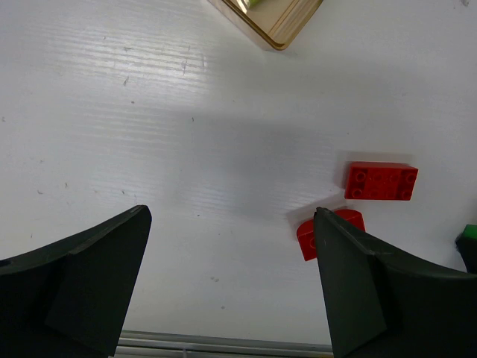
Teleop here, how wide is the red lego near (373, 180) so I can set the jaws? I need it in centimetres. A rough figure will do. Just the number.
3
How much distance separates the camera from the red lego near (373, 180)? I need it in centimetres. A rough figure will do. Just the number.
26
